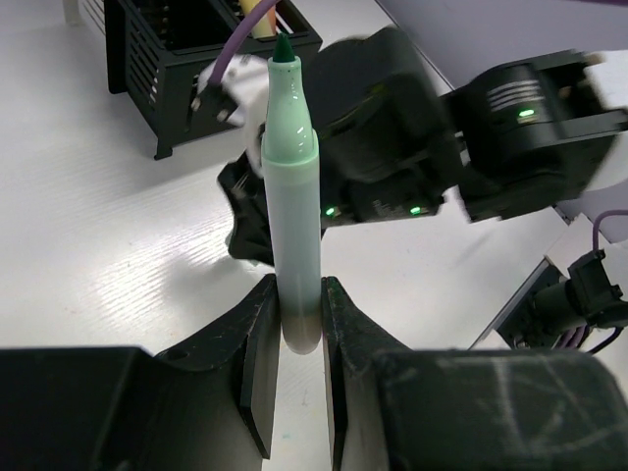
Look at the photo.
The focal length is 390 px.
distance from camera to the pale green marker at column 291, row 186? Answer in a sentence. The camera's distance to the pale green marker at column 291, row 186 comes out to 9.3cm.
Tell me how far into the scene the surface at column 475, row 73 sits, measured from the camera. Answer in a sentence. The camera sees the surface at column 475, row 73 at a depth of 76.5cm.
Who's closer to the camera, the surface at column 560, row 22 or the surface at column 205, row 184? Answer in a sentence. From the camera's viewpoint, the closer of the surface at column 560, row 22 and the surface at column 205, row 184 is the surface at column 205, row 184.
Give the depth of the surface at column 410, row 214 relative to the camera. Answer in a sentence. The surface at column 410, row 214 sits 24.4cm from the camera.
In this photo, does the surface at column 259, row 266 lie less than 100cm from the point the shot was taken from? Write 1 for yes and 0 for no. 1
